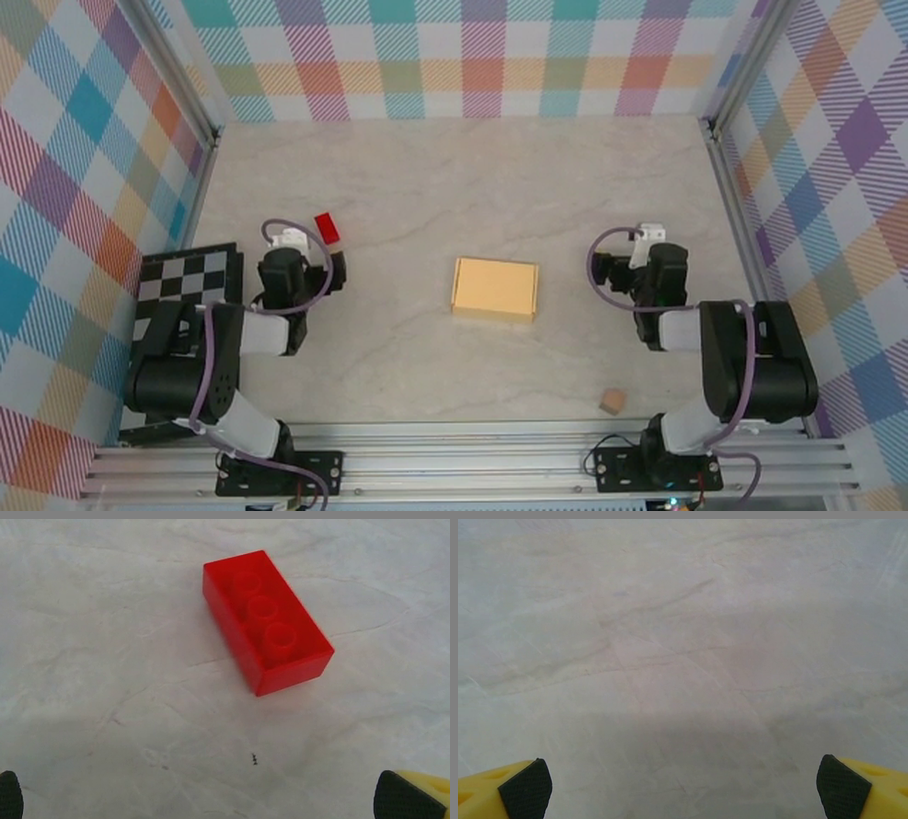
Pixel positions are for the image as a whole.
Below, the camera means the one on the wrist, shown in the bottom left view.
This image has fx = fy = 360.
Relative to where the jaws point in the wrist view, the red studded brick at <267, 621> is 2.1cm up.
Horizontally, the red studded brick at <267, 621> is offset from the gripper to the right.
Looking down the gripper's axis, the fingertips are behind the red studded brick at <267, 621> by 6.9cm.
